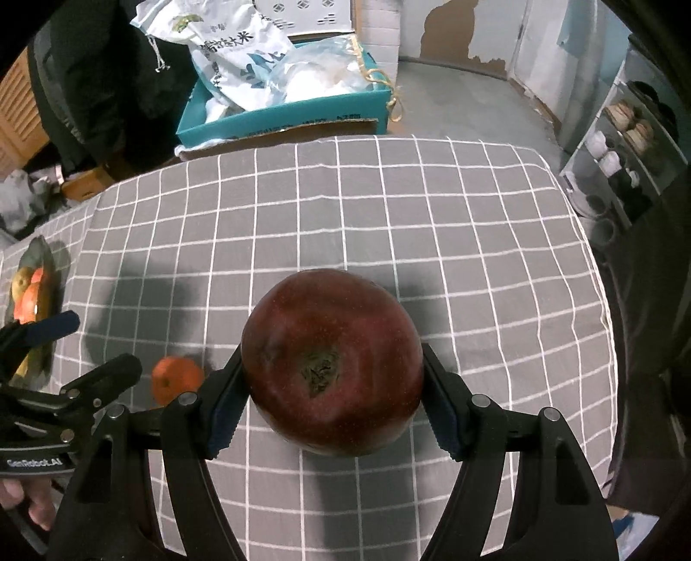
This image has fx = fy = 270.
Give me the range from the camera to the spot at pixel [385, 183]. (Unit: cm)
About 23.6 centimeters.
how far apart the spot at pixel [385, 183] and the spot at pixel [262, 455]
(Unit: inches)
Just about 10.0 inches.
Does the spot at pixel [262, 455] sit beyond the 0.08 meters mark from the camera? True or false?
True.
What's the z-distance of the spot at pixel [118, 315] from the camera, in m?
I'd estimate 0.204 meters.
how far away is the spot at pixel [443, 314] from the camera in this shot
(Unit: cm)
I'd say 19.6 centimeters.
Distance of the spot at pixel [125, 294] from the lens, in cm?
Estimated at 21.3 centimeters.
